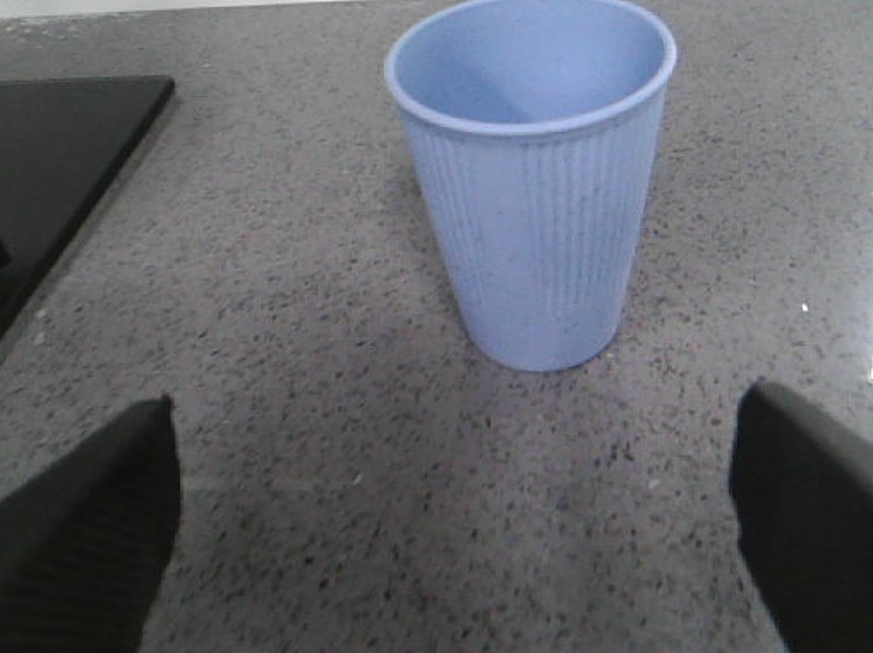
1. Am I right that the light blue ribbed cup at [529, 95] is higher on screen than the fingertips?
Yes.
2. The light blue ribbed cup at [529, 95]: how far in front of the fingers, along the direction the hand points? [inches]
About 7.3 in.
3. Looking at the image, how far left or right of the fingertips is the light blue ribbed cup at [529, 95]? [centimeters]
Roughly 2.5 cm to the right for the light blue ribbed cup at [529, 95].
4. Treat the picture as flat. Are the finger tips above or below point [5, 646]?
The finger tips appear above point [5, 646] in the picture.
